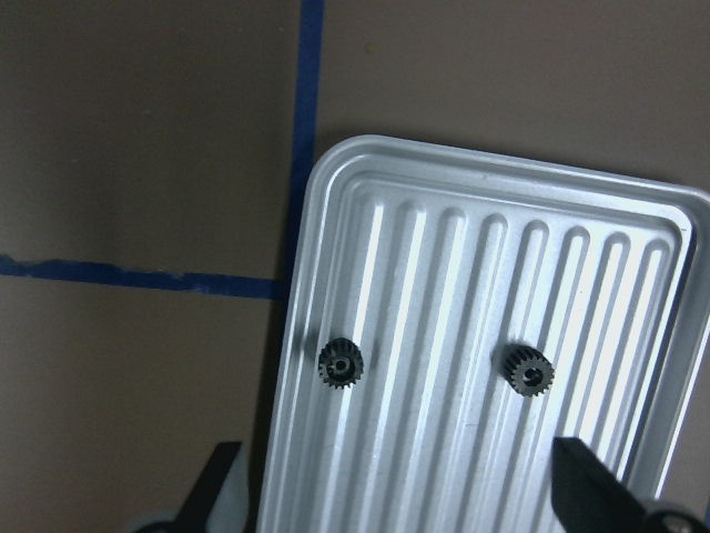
<question>Give me the range from the camera to the spot at (602, 248). (in m) Just the number.</question>
<answer>0.245</answer>
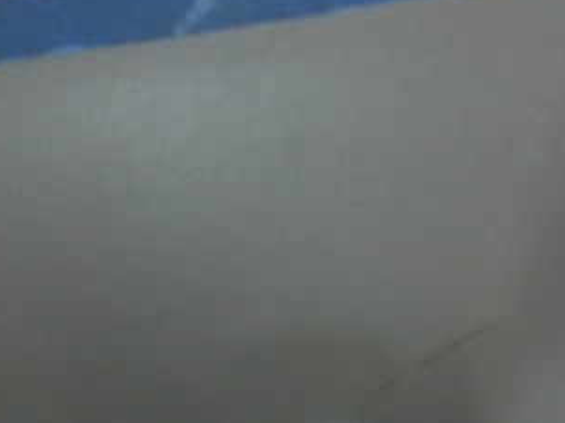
<question>Give me the range from the camera to the spot at (210, 132). (in m) Just the number.</question>
<answer>0.138</answer>
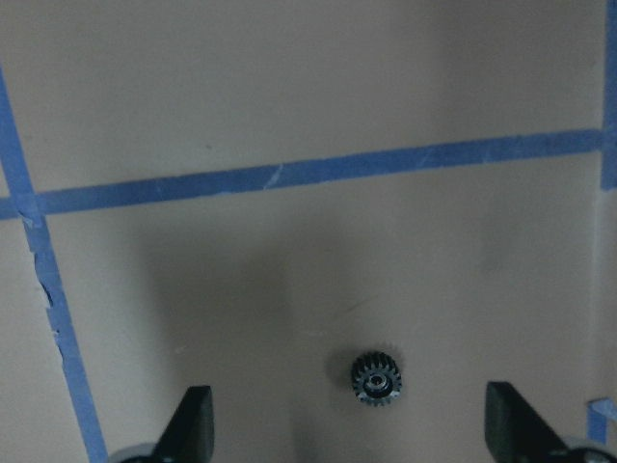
<question>Give me the range from the camera to the spot at (146, 117). (in m) Just the number.</question>
<answer>0.178</answer>
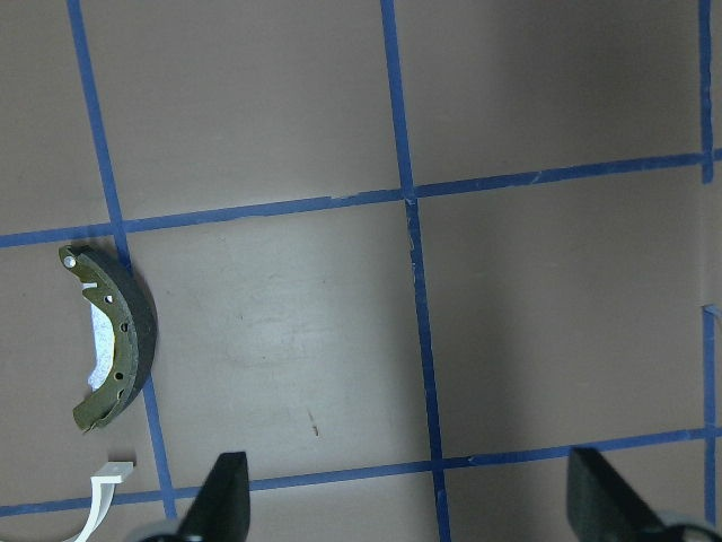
<question>Give me the range from the camera to the spot at (249, 189). (in m) Just the number.</question>
<answer>0.424</answer>
